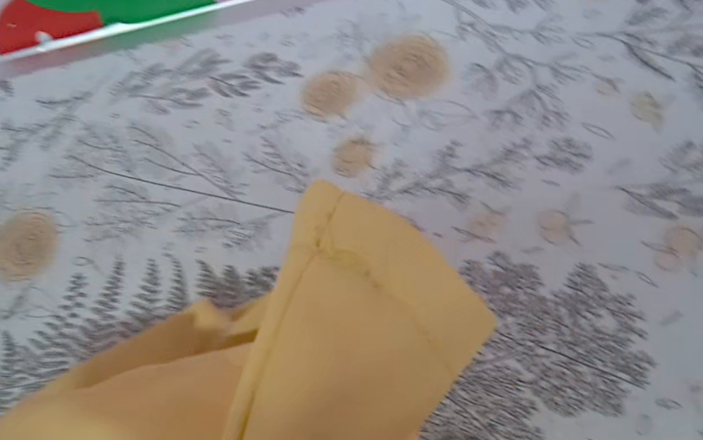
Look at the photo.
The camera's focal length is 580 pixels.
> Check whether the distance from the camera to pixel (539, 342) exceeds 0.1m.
yes
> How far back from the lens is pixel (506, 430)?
Looks like 0.234m.
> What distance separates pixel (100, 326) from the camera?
Close to 0.260m.
